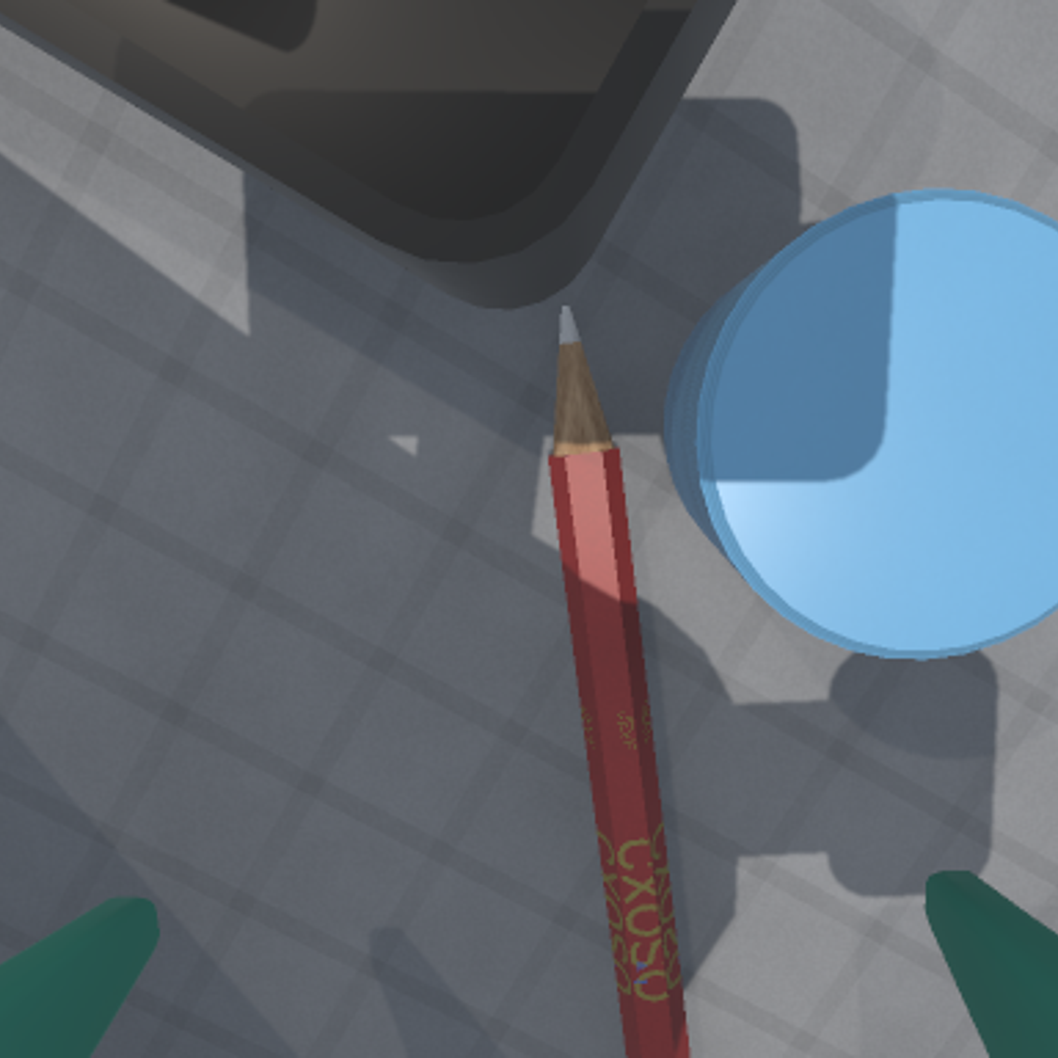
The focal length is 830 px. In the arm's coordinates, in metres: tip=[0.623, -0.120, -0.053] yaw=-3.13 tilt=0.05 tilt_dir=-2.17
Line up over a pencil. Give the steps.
Pencil: pixel (615, 709)
Spot straight below the gripper: (554, 764)
Gap right in the image: about 0.010 m
Gap up in the image: about 0.013 m
Image right, in the arm's axes = (cos(yaw), sin(yaw)) = (cos(-3.13), sin(-3.13)) = (-1.000, -0.012)
Image up, in the arm's axes = (-sin(yaw), cos(yaw)) = (0.012, -1.000)
Move = gap right * image right + gap up * image up = 0.010 * (-1.000, -0.012) + 0.013 * (0.012, -1.000) = (-0.010, -0.013) m
Goal = tip + move = (0.623, -0.120) + (-0.010, -0.013) = (0.613, -0.133) m
Distance to move = sqrt((-0.010)^2 + (-0.013)^2) = 0.016 m
Lined up before moving (within 0.02 m)? 0.016 < 0.02, so yes
